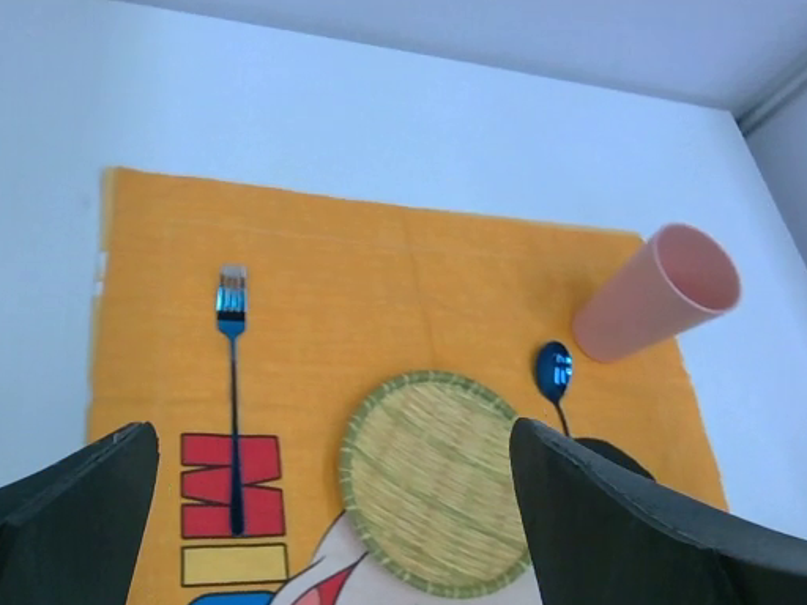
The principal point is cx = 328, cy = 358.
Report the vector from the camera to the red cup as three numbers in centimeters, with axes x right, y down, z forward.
(32.4, -7.6, 53.1)

